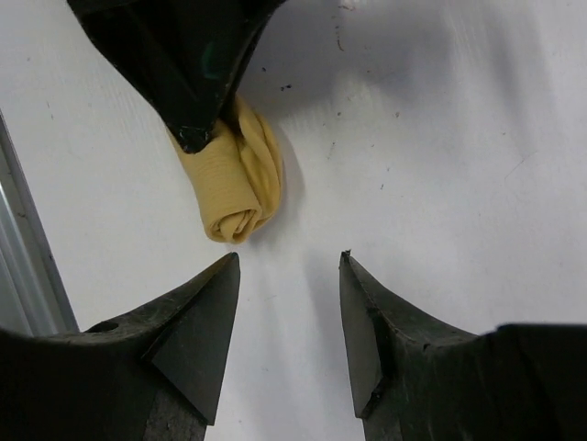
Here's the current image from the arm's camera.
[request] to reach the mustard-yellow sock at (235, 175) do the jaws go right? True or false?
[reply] false
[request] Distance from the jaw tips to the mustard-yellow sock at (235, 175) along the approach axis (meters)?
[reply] About 0.053 m along the axis.
